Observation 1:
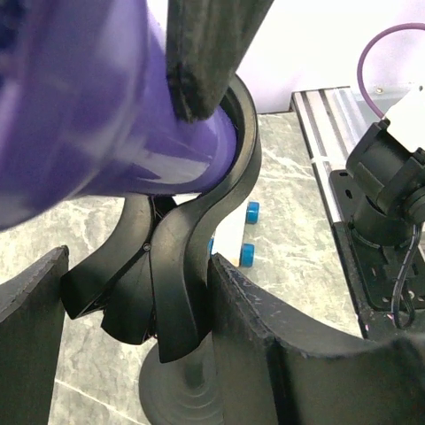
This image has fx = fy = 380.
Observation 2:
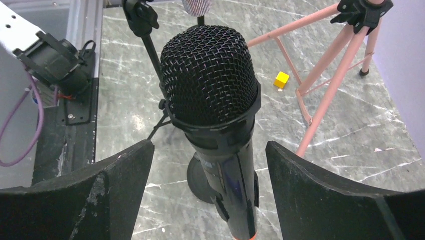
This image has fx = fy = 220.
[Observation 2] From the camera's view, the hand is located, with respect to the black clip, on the left.
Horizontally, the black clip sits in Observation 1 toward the left.
